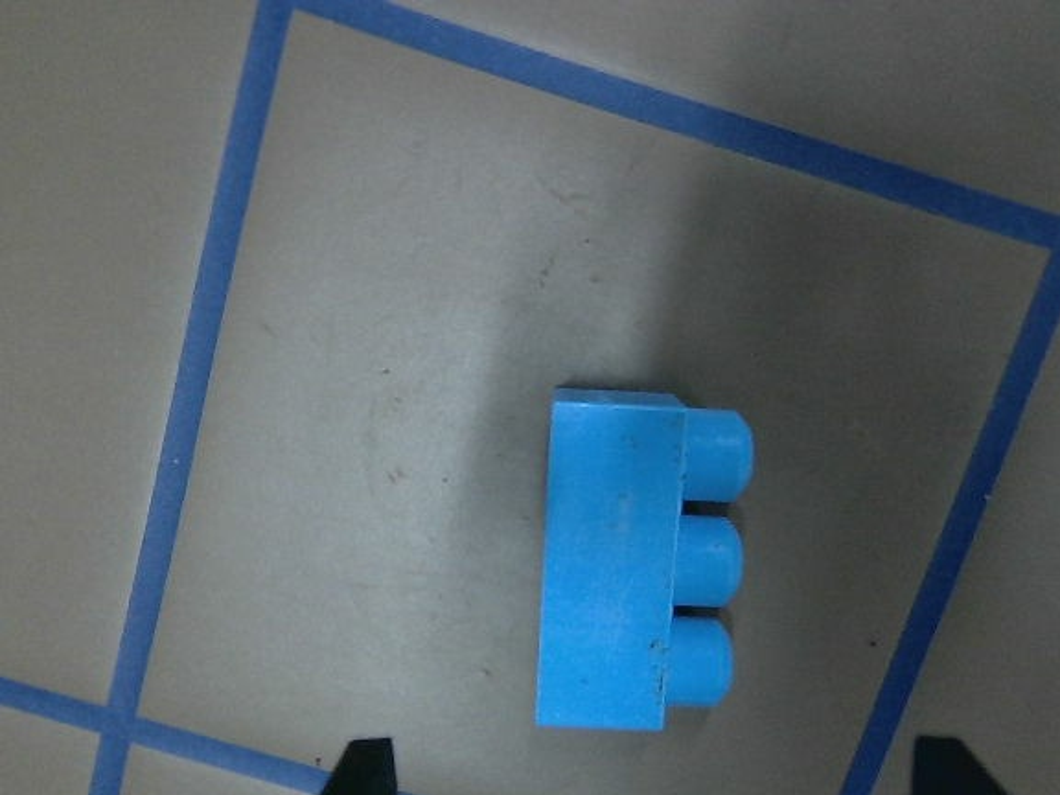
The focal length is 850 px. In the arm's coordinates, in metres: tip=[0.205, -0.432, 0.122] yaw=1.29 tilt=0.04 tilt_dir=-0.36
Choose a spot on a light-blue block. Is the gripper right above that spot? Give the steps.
Light-blue block: pixel (628, 560)
Spot straight below the gripper: (642, 620)
Gap right in the picture ≈ -0.004 m
Gap up in the picture ≈ 0.017 m
Picture right, in the arm's axes = (cos(yaw), sin(yaw)) = (cos(1.29), sin(1.29)) = (0.277, 0.961)
Picture up, in the arm's axes = (-sin(yaw), cos(yaw)) = (-0.961, 0.277)
Move = gap right × picture right + gap up × picture up = -0.004 × (0.277, 0.961) + 0.017 × (-0.961, 0.277) = (-0.017, 0.001) m
New position = tip + move = (0.205, -0.432) + (-0.017, 0.001) = (0.188, -0.431) m
Distance to move = √((-0.017)² + 0.001²) = 0.017 m
Lined up (within 0.02 m)? 0.017 < 0.02, so yes
